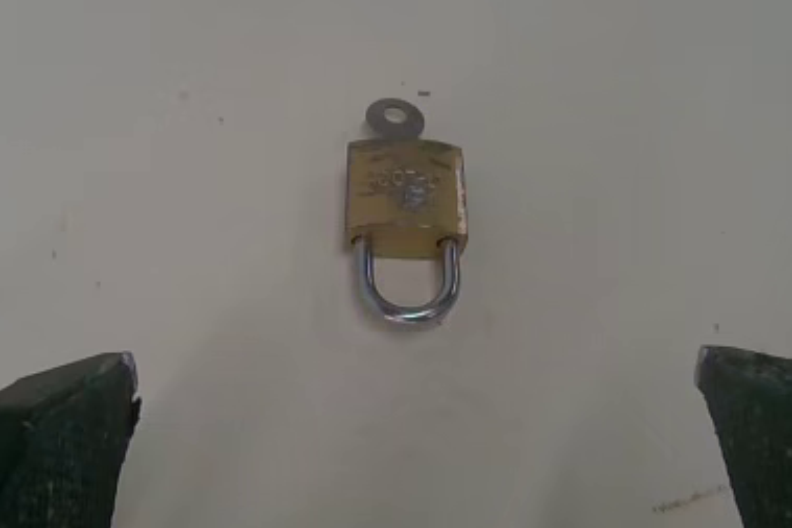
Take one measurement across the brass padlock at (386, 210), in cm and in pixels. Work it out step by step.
True span ≈ 2.3 cm
Edge pixels: (345, 210), (464, 210)
Span in the image = 464 - 345 = 119 px
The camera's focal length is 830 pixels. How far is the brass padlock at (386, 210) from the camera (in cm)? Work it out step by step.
Depth = focal length * true span / span in the image = 830 * 2.3 / 119 = 16.0 cm
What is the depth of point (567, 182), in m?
0.175
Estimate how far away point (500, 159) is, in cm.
17.8
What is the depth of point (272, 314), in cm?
15.6
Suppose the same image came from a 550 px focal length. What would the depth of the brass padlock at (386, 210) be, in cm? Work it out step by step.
Depth = focal length * true span / span in the image = 550 * 2.3 / 119 = 10.6 cm
